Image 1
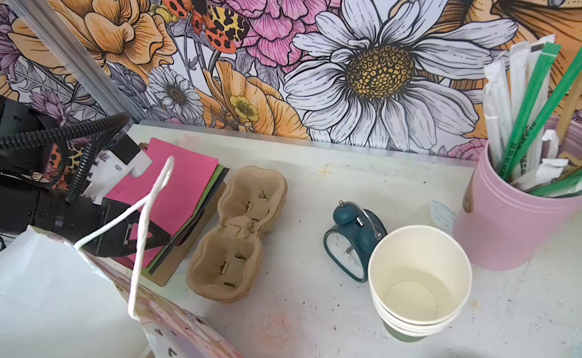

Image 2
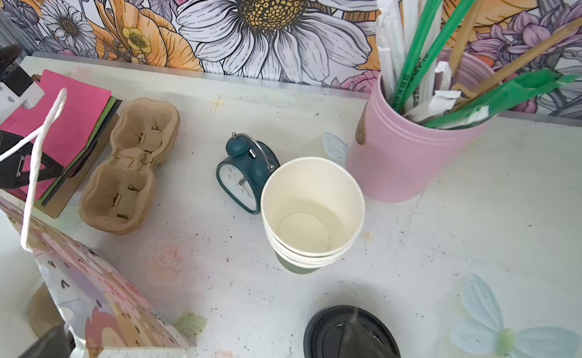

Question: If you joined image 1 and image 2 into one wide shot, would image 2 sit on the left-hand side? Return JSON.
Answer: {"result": "no"}

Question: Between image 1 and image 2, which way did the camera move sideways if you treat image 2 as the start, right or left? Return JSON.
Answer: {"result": "left"}

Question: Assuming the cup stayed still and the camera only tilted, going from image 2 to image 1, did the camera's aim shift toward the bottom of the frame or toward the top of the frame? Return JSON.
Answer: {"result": "toward the top of the frame"}

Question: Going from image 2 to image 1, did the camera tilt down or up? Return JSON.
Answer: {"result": "up"}

